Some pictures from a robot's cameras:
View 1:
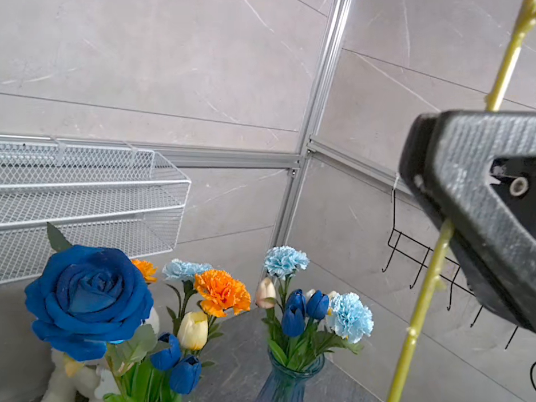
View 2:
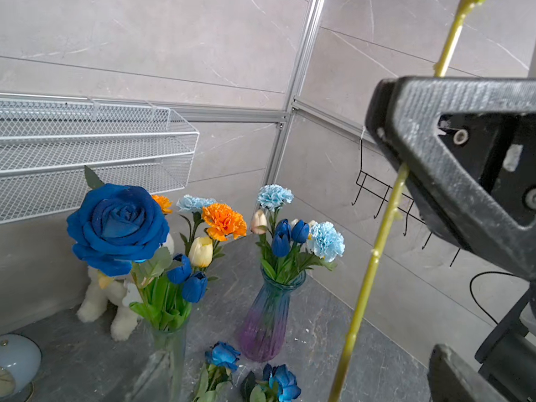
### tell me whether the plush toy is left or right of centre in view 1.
Left.

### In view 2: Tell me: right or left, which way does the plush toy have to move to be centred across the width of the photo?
Right.

